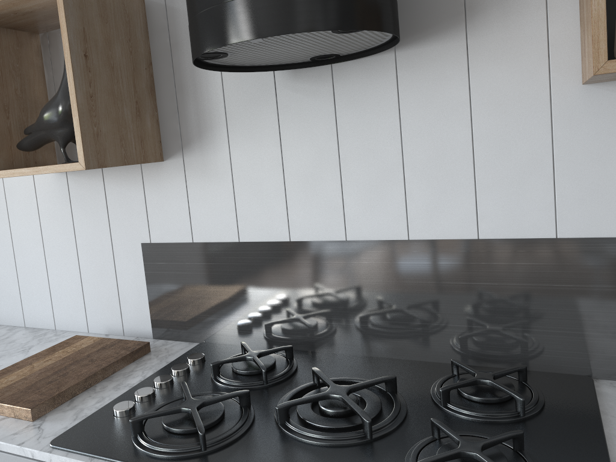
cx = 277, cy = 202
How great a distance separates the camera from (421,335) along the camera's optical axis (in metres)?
1.25

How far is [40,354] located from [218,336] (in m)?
0.50

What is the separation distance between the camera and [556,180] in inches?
42.8

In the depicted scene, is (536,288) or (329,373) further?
(329,373)

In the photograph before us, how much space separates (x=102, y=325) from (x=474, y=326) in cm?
114

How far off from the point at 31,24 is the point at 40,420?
1.08 m

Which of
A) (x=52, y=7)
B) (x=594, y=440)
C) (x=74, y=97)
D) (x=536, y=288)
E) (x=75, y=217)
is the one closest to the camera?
(x=594, y=440)

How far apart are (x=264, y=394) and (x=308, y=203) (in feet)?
1.53

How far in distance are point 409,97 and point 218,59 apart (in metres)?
0.43

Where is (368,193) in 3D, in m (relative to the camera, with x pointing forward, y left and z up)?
(1.27, -0.22, 0.02)

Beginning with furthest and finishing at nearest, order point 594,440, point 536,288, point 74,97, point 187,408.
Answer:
point 74,97 → point 536,288 → point 187,408 → point 594,440

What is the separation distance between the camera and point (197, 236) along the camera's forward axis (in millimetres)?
1502

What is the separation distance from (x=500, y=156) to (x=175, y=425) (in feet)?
2.83

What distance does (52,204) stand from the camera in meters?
1.74

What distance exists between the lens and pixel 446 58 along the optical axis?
3.77ft

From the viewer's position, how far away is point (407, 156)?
1.21m

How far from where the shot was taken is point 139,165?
61.4 inches

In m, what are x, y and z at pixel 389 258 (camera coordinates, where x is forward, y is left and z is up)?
(1.26, -0.27, -0.13)

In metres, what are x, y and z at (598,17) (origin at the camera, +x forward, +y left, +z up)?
(0.82, -0.49, 0.28)

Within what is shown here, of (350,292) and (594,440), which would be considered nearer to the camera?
(594,440)

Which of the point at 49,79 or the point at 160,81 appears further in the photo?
the point at 49,79

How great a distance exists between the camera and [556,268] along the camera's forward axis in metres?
1.11

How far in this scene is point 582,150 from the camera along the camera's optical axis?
1061 millimetres
